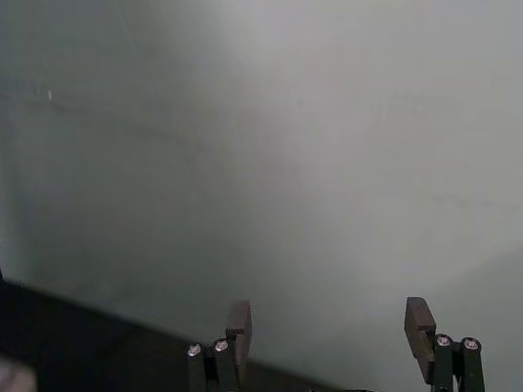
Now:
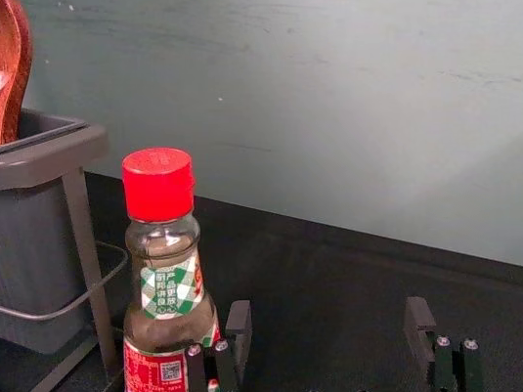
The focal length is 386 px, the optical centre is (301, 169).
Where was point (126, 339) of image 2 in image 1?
out of view
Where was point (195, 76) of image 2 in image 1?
[170, 171]
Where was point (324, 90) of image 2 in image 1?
[300, 195]
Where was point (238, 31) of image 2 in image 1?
[216, 133]
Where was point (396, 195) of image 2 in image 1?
[371, 301]
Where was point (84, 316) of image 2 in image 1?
out of view
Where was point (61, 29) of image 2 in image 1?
[36, 115]
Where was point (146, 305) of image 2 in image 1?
out of view
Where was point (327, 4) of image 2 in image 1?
[306, 115]
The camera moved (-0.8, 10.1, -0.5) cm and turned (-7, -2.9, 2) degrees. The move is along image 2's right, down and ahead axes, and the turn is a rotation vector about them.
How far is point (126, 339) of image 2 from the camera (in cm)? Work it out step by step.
Same point in image 1: out of view, so can't triangulate
Depth by eye ≈ 19.6 cm
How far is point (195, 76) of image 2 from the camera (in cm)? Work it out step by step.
Same point in image 1: (170, 171)
Lens distortion: small
With the camera's turn undone = (170, 171) rotated by (7, 2.9, -2) degrees = (190, 128)
Disparity in y = 128 − 76 = 52 px
Pixels from centre = 128 − 169 = -41 px
Depth = (focal length × move down − pixels from centre × move ahead) ÷ disparity = (386 × 10.1 − (-41) × (-0.5)) ÷ 52 = (3898.6 − 20.5) ÷ 52 = 3878.1 ÷ 52 = 74.6 cm
